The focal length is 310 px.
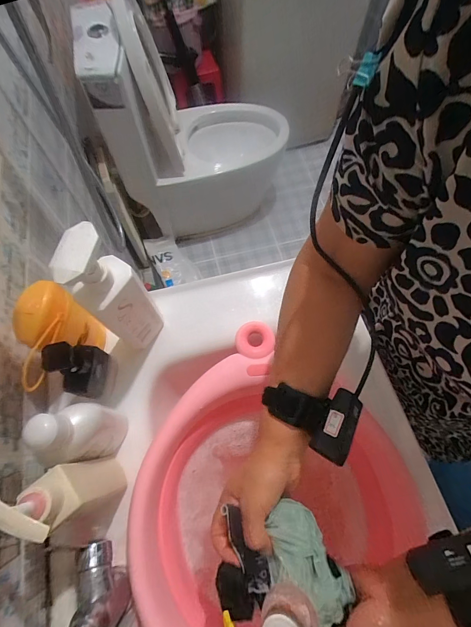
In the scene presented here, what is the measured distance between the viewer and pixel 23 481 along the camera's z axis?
0.369 metres

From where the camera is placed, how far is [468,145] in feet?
0.563

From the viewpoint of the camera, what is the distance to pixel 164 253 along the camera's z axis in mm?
1419

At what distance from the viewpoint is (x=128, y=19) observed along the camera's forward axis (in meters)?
0.812

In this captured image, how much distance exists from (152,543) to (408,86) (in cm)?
53.0

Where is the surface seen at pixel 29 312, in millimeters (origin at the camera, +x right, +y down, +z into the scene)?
(-235, -2, 351)

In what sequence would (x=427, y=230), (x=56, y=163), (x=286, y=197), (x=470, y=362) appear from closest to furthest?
(x=427, y=230)
(x=470, y=362)
(x=56, y=163)
(x=286, y=197)

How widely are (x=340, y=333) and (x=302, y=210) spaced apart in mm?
1329

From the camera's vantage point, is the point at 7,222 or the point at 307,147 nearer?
the point at 7,222

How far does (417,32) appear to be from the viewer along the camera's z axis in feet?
0.545

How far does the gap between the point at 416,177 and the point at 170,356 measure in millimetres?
414

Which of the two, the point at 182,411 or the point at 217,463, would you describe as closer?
the point at 182,411

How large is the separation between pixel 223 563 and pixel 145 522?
0.142m

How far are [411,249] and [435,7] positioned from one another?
13.7 centimetres

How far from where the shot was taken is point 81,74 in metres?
0.793

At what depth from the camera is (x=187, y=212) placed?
141.6 centimetres

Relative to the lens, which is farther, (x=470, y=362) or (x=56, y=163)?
(x=56, y=163)

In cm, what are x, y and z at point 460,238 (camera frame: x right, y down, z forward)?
(14.8, -5.0, 20.9)

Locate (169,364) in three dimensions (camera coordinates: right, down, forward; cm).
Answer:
(-10.9, 8.4, 51.2)

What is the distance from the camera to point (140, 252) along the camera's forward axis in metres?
1.289

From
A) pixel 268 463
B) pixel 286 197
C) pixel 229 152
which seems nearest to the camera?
pixel 268 463

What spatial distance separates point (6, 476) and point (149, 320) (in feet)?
0.792

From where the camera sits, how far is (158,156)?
3.791 feet
